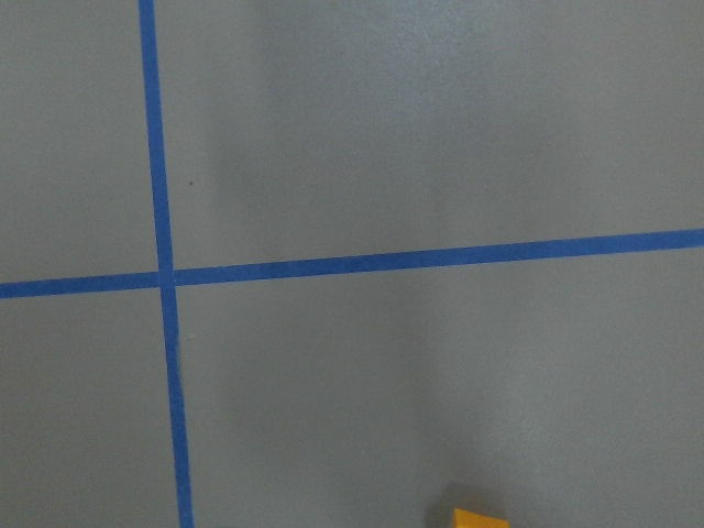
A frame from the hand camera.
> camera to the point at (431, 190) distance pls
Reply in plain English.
That's 11.6 inches.
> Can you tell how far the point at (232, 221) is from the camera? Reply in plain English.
Maybe 12.2 inches.
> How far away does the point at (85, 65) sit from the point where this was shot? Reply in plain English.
Approximately 12.5 inches.
